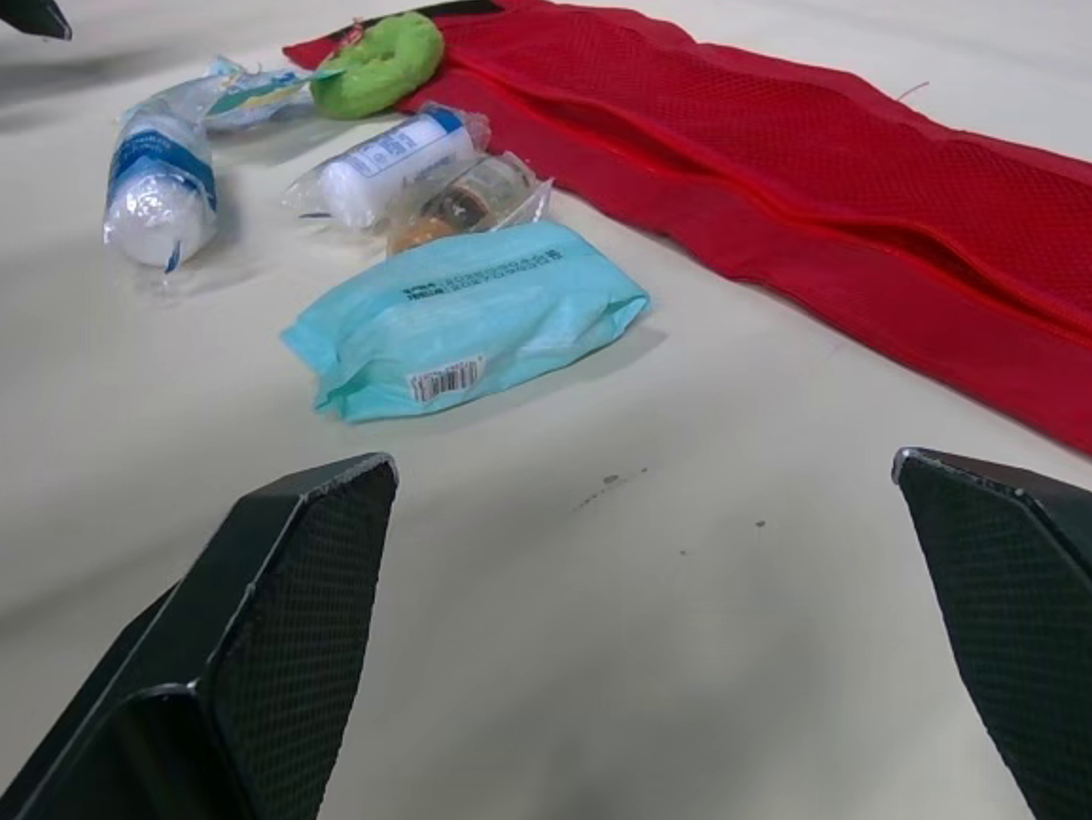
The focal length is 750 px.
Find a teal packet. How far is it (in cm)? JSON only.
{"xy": [462, 319], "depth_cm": 20.2}
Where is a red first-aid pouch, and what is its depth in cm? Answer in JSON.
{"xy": [1002, 266], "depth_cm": 24.6}
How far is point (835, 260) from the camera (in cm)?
25.5
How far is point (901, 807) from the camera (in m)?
0.12
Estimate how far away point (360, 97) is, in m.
0.36
